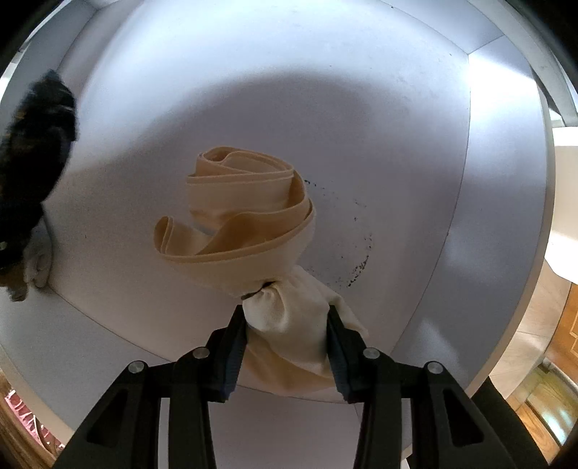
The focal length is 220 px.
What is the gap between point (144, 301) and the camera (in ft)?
0.641

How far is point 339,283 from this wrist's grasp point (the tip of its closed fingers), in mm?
90

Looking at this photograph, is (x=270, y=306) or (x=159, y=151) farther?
(x=159, y=151)

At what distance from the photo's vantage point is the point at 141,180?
16.4cm

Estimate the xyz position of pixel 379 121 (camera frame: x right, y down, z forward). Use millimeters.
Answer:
(82, -111, 167)

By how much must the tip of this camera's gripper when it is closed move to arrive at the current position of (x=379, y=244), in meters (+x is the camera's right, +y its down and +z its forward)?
(0.084, -0.037, 0.069)

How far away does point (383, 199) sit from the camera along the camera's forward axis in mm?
187

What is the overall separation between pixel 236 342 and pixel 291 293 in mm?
32

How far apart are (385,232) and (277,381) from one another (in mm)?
158

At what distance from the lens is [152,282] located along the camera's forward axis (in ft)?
0.626

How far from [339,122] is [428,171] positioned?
10.2 cm

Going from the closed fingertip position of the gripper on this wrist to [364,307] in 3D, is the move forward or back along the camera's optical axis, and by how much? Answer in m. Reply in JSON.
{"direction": "forward", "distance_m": 0.087}

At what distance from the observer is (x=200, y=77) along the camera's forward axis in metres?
0.146

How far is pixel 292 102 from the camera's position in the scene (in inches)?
6.31

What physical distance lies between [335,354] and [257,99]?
0.622 ft

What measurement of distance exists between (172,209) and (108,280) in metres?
0.120

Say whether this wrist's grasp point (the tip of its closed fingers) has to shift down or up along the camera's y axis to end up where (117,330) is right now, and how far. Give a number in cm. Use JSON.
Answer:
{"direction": "down", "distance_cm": 7.1}

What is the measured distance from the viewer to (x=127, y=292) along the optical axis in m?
0.191

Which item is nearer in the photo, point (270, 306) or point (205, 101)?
point (270, 306)

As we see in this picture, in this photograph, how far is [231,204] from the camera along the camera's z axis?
85 millimetres

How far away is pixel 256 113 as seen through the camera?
0.527 feet

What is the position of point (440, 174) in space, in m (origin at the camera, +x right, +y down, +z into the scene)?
(0.156, -0.073, 0.182)

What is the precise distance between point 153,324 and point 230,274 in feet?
0.628

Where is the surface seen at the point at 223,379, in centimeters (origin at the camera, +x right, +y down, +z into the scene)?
(-2.2, 4.7, 6.5)
